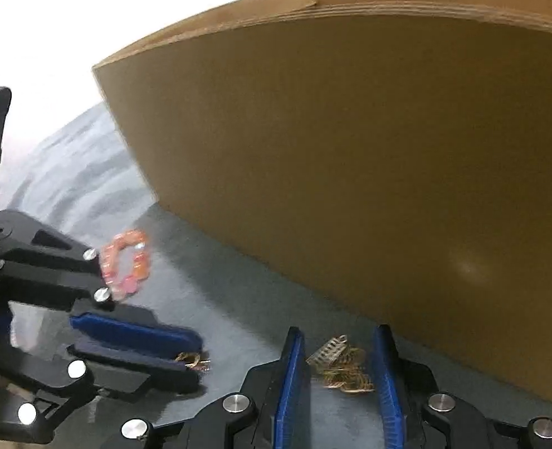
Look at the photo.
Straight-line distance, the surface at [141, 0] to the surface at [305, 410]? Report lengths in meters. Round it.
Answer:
1.47 m
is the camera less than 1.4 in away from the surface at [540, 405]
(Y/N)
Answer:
N
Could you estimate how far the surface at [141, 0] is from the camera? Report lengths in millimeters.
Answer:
1075 mm
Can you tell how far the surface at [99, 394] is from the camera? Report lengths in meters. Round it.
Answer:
0.11 m
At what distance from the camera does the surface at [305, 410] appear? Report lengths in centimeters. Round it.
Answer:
11 cm
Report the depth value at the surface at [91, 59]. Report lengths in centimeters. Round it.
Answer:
110 cm
